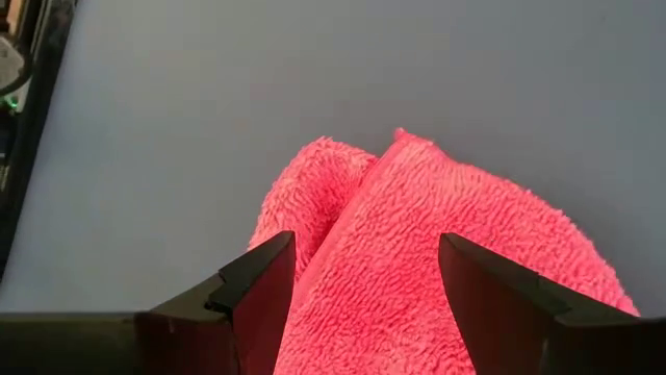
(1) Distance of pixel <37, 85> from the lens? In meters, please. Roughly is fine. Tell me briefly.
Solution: Pixel <37, 85> sits 0.34 meters from the camera.
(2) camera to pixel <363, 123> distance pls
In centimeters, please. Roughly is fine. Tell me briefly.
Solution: From the lens, pixel <363, 123> is about 17 centimeters away.
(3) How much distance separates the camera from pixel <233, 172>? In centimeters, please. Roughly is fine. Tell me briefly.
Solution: From where the picture was taken, pixel <233, 172> is about 22 centimeters away.
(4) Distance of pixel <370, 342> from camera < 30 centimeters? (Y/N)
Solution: Y
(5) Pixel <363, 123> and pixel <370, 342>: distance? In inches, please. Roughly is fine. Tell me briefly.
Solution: Between pixel <363, 123> and pixel <370, 342>, the distance is 4 inches.
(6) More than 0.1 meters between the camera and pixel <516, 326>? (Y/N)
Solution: N
